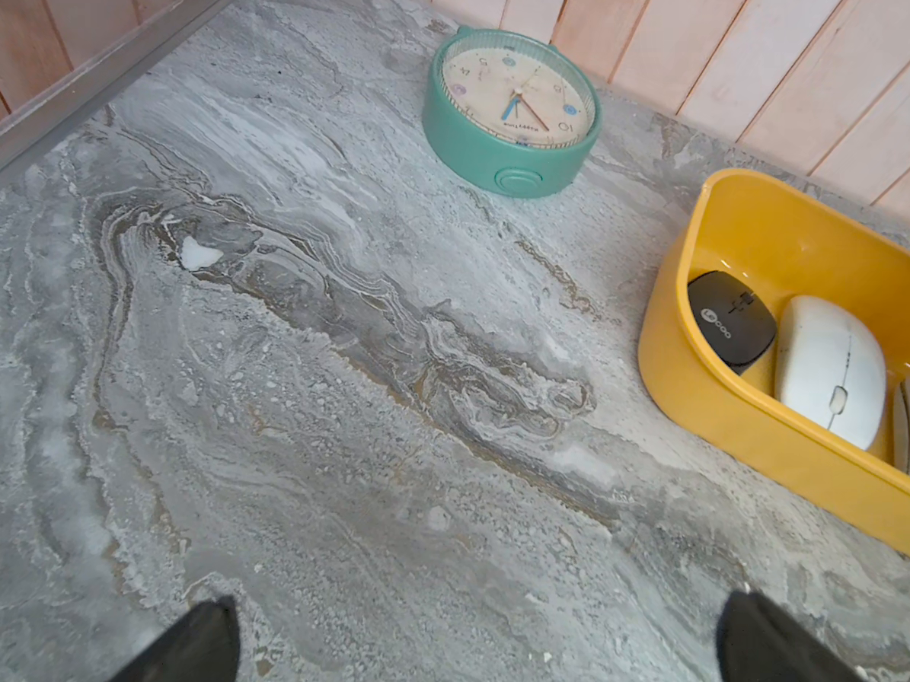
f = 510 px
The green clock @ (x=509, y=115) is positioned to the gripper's right.
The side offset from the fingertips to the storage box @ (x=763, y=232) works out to 0.187 metres right.
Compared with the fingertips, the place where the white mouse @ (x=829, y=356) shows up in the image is higher.
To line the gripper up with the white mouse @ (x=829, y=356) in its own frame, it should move 0.200 metres right and 0.059 metres down.
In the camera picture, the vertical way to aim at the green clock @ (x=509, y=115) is up.
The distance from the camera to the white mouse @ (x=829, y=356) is 0.292 metres.
